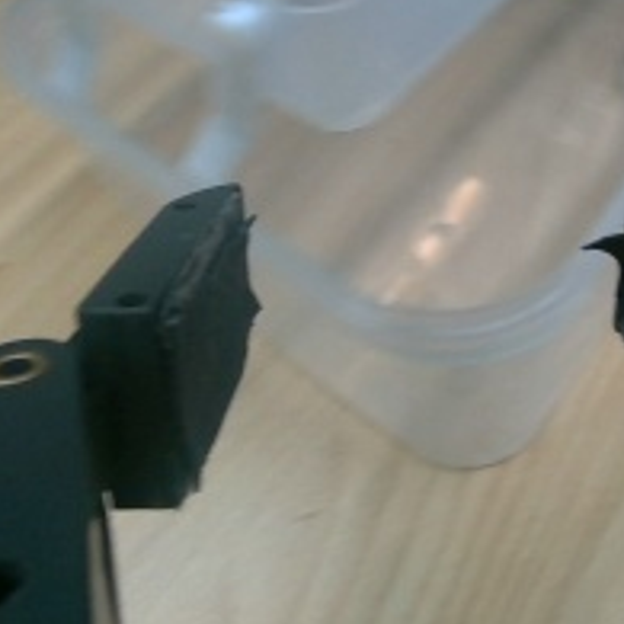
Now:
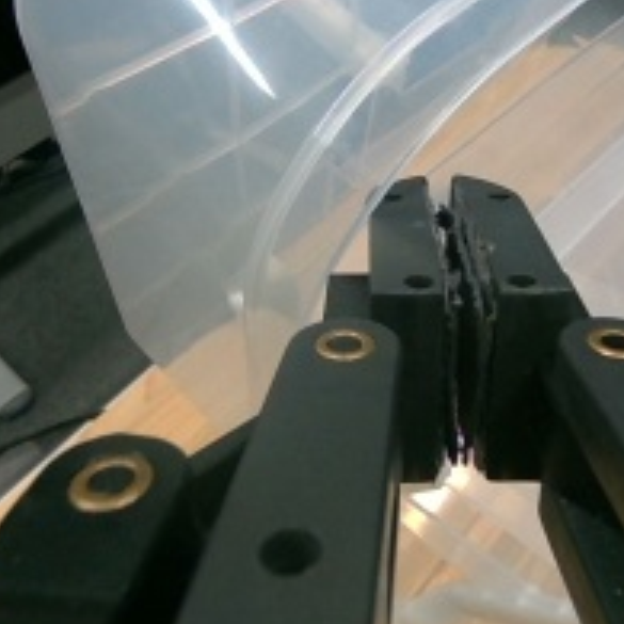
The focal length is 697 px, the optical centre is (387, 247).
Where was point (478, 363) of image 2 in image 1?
on the gripper
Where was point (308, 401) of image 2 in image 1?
on the gripper
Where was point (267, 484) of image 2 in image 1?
on the gripper
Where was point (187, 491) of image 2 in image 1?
on the gripper
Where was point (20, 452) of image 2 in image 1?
out of view
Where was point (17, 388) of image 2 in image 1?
out of view
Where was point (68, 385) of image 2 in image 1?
out of view
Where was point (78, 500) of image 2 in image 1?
on the gripper
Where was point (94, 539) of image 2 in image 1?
on the gripper
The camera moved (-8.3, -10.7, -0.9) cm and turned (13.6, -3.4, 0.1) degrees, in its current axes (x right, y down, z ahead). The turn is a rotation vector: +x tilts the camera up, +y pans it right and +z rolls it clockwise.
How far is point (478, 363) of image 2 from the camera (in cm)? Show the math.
Match in image 1: it moves with the camera, so can't triangulate
Estimated depth ≈ 8.9 cm
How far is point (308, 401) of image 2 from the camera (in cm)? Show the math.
Match in image 1: it moves with the camera, so can't triangulate
Estimated depth ≈ 6.8 cm
